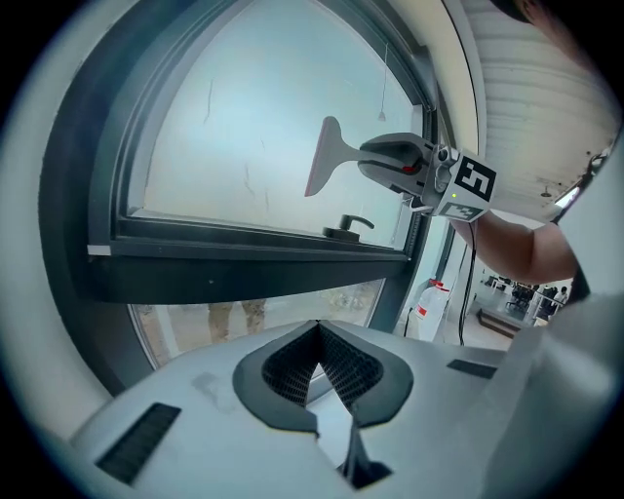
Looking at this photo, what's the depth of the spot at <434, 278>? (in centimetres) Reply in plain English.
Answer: The distance between the lens and the spot at <434, 278> is 177 centimetres.
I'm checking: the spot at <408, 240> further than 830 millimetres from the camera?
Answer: no
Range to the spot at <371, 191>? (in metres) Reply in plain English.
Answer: The range from the camera to the spot at <371, 191> is 0.43 metres.
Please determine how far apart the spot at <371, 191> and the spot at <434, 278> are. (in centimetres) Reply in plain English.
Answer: The spot at <371, 191> and the spot at <434, 278> sit about 215 centimetres from each other.
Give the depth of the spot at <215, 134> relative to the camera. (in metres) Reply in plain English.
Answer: Looking through the camera, the spot at <215, 134> is about 0.17 metres away.
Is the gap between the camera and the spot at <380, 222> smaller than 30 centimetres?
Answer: no
